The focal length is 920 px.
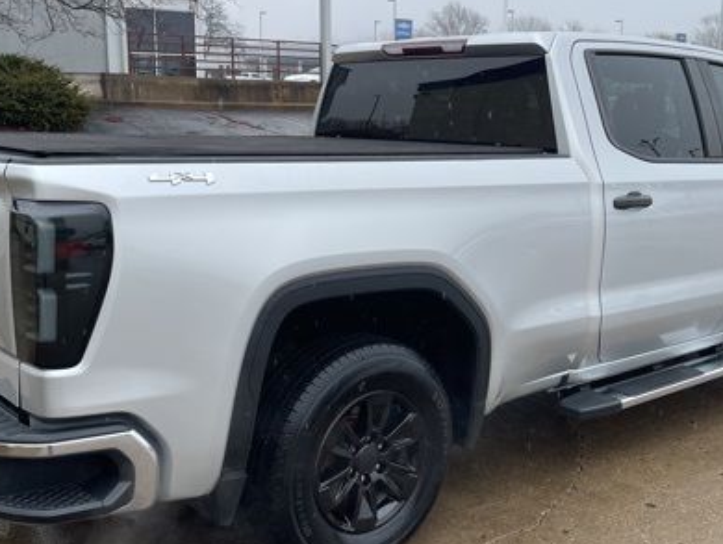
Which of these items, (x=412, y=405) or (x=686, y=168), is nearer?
(x=412, y=405)

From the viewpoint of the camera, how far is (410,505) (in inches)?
131

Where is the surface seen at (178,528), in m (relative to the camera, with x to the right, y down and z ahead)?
(-0.70, 0.99, 3.58)

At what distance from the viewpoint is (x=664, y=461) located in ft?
14.0

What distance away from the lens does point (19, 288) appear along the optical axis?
239cm

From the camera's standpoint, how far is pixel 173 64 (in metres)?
25.7

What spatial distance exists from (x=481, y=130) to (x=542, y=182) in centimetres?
68

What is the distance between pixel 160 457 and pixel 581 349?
1.90m

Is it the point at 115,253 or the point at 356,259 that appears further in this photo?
the point at 356,259

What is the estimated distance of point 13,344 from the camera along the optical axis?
8.08ft

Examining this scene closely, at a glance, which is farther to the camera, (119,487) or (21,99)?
(21,99)

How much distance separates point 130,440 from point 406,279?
105 cm

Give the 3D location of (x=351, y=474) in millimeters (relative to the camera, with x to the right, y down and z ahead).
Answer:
(-34, 692, 3152)

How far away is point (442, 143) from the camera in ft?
13.6

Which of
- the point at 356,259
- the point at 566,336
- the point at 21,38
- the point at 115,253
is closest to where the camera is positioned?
the point at 115,253

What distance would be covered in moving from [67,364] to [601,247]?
2204mm

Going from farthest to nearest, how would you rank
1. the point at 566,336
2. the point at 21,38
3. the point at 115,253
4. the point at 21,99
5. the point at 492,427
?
the point at 21,38, the point at 21,99, the point at 492,427, the point at 566,336, the point at 115,253

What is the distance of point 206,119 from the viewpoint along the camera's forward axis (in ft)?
61.9

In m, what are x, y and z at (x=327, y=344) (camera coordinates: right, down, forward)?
(-0.11, 0.24, 3.08)

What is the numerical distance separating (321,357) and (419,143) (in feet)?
4.70

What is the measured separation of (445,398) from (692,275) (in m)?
1.53

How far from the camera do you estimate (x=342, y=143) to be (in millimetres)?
3996

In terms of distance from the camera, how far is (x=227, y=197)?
2609 millimetres
